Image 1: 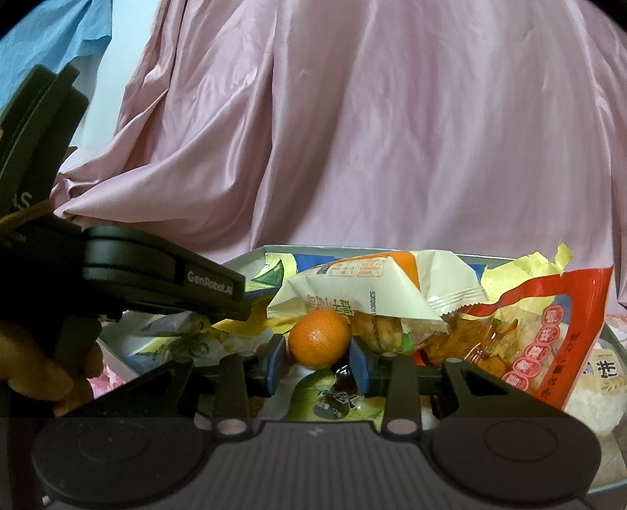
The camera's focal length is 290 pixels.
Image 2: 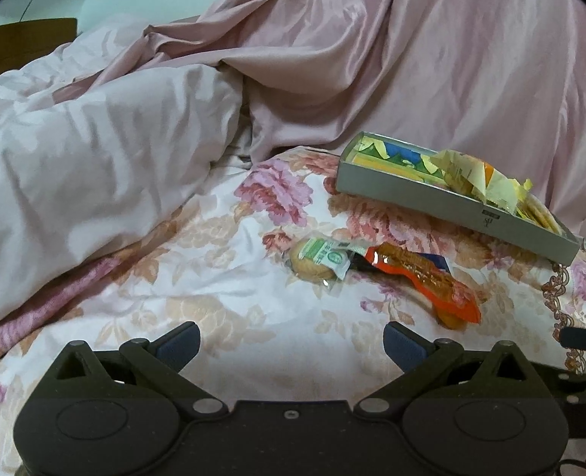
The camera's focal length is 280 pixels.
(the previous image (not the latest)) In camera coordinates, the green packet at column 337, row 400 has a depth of 14.0 cm.
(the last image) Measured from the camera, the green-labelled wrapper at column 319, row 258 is 27.0 cm away.
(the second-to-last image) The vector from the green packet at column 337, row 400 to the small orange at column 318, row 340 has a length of 3.4 cm.
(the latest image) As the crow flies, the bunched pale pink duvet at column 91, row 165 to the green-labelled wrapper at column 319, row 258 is 22.6 cm.
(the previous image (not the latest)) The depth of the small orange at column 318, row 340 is 13.9 cm.
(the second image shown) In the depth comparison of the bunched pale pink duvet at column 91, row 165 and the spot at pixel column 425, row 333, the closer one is the bunched pale pink duvet at column 91, row 165.
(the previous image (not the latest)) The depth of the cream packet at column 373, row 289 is 14.3 cm.
